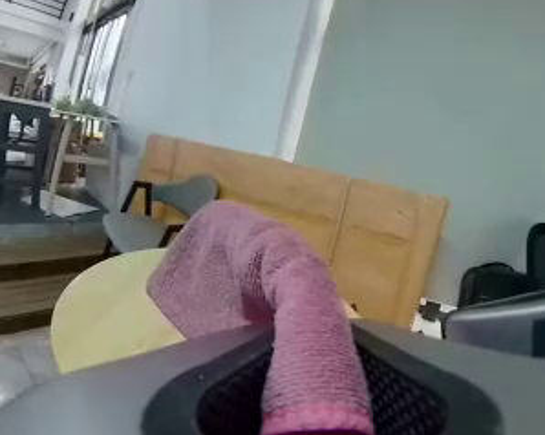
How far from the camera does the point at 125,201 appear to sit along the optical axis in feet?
5.263

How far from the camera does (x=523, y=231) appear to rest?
92.6cm

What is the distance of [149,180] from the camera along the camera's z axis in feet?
6.614

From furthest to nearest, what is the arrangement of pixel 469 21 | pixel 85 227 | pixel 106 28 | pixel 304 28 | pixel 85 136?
pixel 106 28
pixel 85 136
pixel 85 227
pixel 304 28
pixel 469 21

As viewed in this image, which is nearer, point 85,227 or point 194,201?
point 194,201

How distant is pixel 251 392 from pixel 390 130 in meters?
1.383

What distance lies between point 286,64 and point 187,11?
1.308 m

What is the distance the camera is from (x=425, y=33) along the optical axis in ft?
3.516

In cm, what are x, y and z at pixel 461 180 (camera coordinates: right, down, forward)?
(85.9, -15.4, 106.9)

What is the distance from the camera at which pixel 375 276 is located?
1.100 metres

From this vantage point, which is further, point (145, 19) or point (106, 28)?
point (106, 28)

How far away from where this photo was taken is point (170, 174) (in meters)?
1.863

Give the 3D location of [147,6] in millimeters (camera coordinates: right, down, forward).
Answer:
(-1429, -2208, 2359)

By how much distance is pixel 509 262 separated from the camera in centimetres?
97.3

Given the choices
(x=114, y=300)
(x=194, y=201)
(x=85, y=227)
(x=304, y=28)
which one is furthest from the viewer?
(x=85, y=227)

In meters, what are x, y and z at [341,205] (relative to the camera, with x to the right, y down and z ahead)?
(0.300, -0.049, 1.180)

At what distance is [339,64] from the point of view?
4.432ft

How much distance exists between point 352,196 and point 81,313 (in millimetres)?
1018

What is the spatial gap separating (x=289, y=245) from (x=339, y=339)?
45 millimetres

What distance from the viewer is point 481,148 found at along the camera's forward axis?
1.001 metres

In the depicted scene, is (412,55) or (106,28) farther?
(106,28)

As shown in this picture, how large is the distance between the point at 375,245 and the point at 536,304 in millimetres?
1048

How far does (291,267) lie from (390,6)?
1.690m
